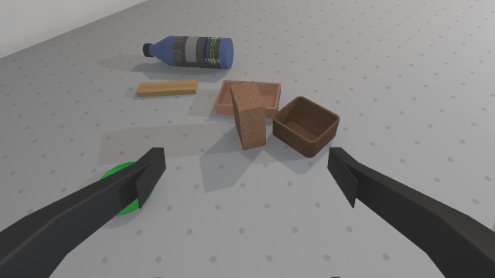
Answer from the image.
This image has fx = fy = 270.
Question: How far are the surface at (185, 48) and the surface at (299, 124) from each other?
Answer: Roughly 29 centimetres.

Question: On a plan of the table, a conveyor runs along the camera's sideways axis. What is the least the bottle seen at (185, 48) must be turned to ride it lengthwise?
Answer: Roughly 11°.

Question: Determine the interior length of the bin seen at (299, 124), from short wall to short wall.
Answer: Roughly 8 centimetres.

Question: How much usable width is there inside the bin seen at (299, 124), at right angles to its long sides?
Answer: Roughly 7 centimetres.

